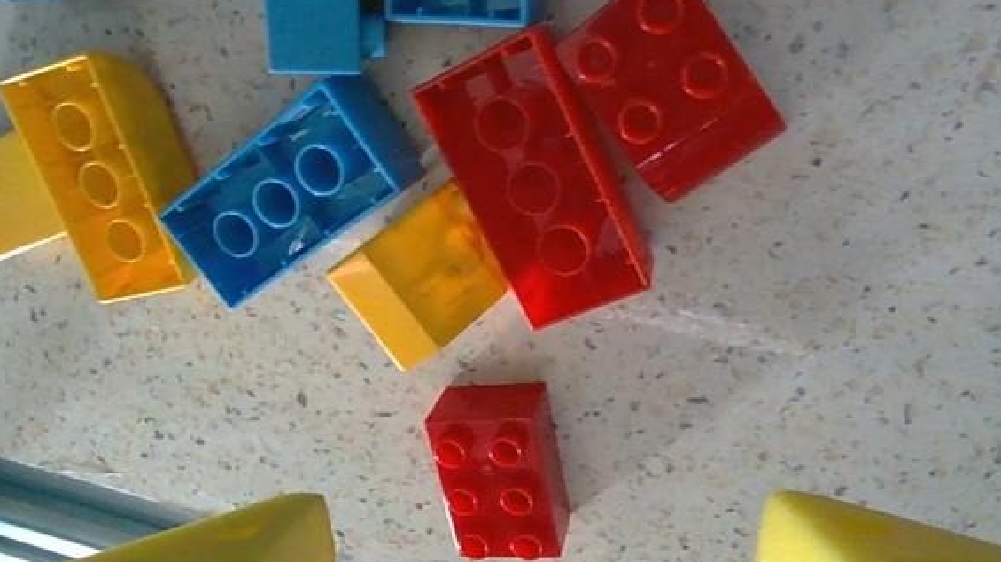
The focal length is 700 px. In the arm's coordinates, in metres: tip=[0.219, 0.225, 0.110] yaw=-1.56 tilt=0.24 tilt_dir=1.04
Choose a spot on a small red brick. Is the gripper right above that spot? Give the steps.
Small red brick: at (498, 468)
Spot straight below the gripper: (607, 310)
Gap right in the picture ~ -0.030 m
Gap up in the picture ~ -0.052 m
Picture right, in the arm's axes = (cos(yaw), sin(yaw)) = (cos(-1.56), sin(-1.56)) = (0.011, -1.000)
Picture up, in the arm's axes = (-sin(yaw), cos(yaw)) = (1.000, 0.011)
Move = gap right * picture right + gap up * picture up = -0.030 * (0.011, -1.000) + (-0.052) * (1.000, 0.011) = (-0.052, 0.029) m
Goal = tip + move = (0.219, 0.225) + (-0.052, 0.029) = (0.167, 0.254) m
Length of the move = sqrt((-0.052)**2 + 0.029**2) = 0.060 m
Lined up (within 0.02 m)? 0.060 >= 0.02, so no
